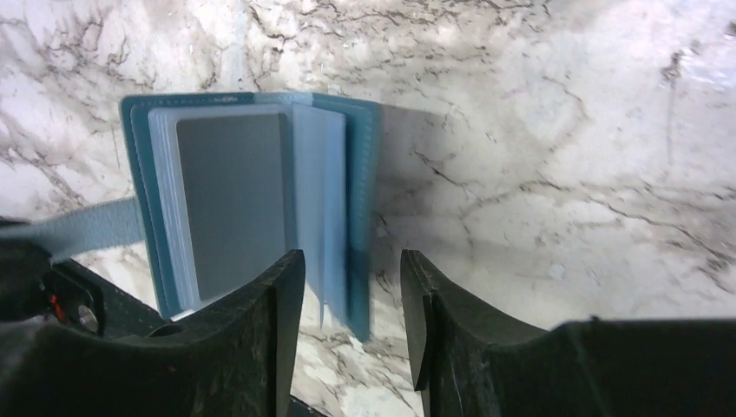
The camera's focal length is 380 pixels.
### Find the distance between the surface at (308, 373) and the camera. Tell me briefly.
The camera is separated from the surface at (308, 373) by 0.256 m.

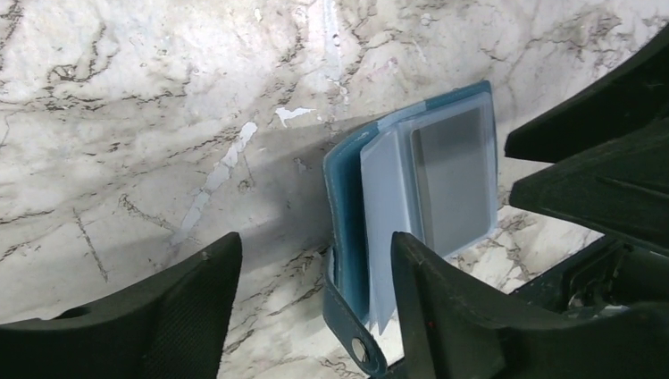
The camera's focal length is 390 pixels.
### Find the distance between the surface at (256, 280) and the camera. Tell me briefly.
The camera is separated from the surface at (256, 280) by 0.192 m.

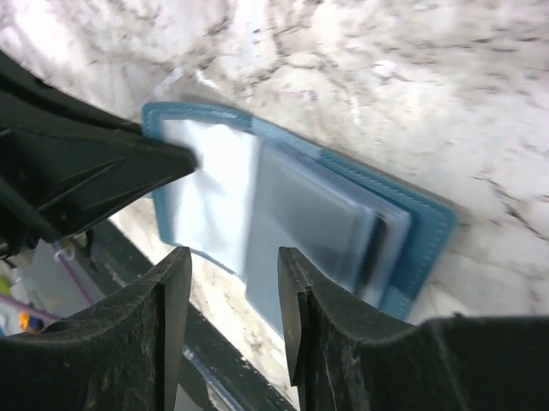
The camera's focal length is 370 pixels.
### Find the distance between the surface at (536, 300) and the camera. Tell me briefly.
The camera is separated from the surface at (536, 300) by 0.127 m.

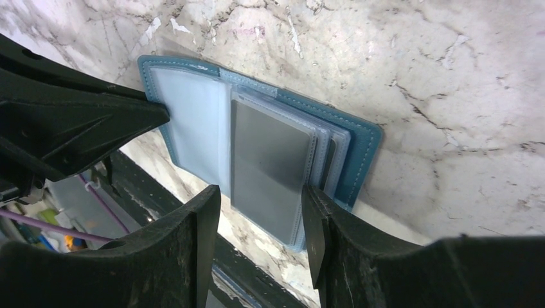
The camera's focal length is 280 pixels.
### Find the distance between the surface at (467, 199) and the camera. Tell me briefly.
The camera is separated from the surface at (467, 199) by 0.117 m.

